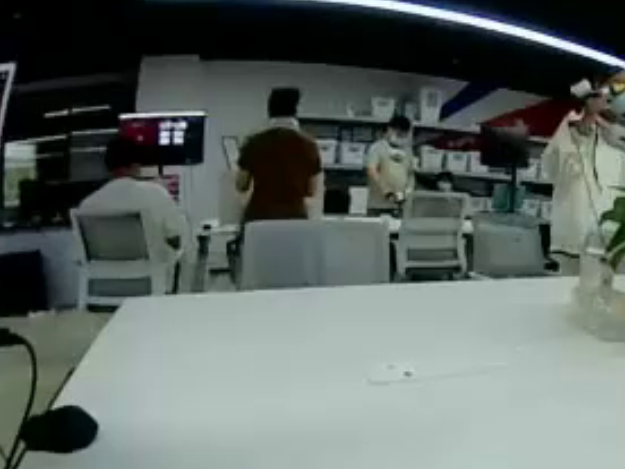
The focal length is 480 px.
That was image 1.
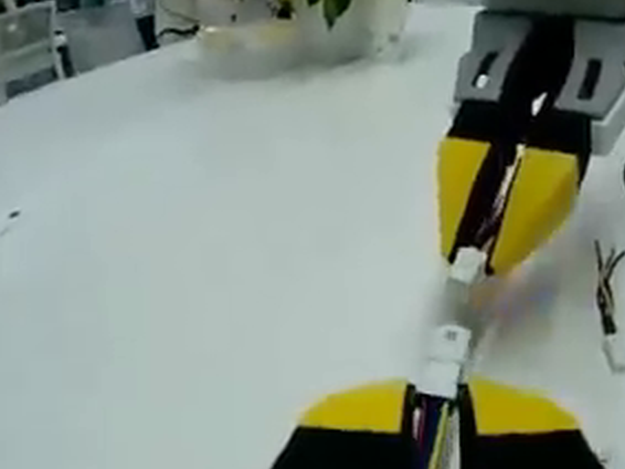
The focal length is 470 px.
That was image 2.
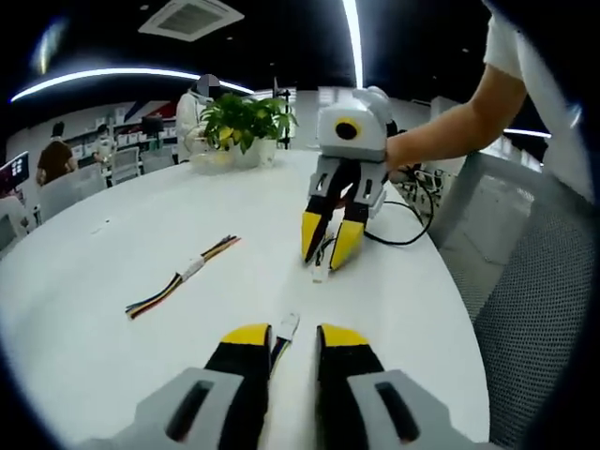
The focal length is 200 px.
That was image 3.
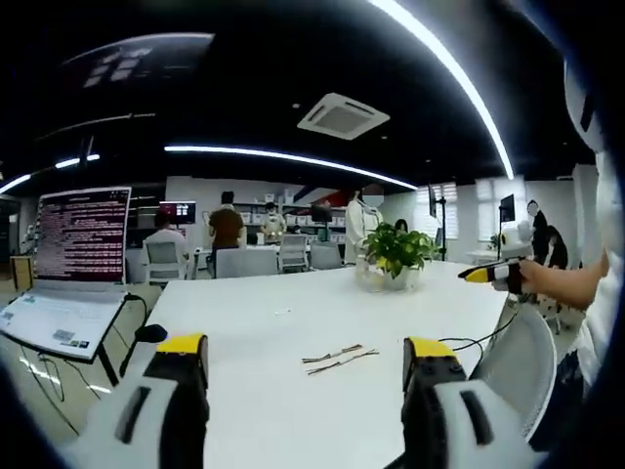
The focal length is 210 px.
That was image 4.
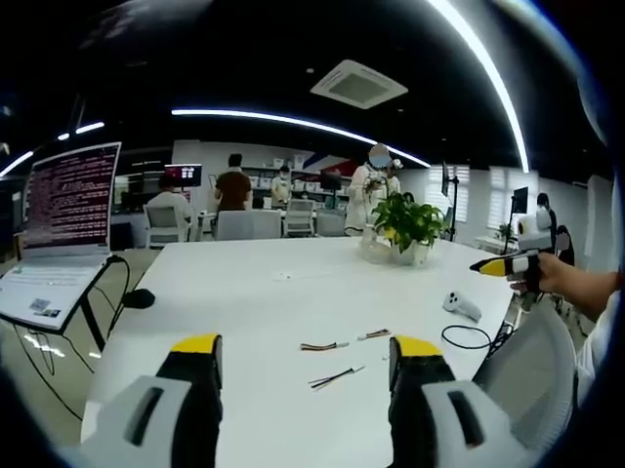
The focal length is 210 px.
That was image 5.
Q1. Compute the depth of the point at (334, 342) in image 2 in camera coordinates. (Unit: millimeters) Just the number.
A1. 200

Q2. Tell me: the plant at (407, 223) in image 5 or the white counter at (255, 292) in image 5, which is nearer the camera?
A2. white counter

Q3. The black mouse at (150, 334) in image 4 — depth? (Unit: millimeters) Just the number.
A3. 371

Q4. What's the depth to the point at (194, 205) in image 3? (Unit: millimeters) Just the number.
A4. 348

